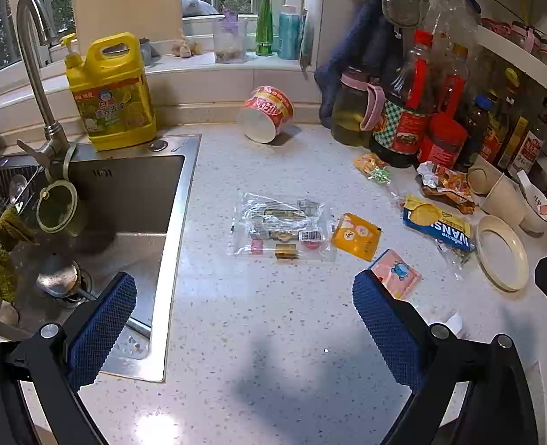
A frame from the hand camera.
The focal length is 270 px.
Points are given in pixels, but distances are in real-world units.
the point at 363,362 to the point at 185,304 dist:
202mm
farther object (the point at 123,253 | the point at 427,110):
the point at 123,253
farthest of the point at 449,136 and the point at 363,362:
the point at 449,136
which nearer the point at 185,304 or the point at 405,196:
the point at 185,304
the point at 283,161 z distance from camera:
455mm
